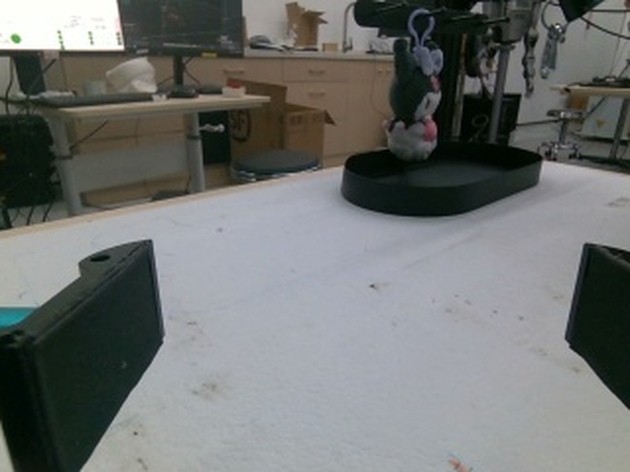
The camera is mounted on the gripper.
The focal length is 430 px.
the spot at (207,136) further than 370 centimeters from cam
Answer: no
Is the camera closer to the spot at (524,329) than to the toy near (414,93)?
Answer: yes
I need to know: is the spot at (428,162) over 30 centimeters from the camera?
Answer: yes
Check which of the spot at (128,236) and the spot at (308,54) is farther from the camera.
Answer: the spot at (308,54)
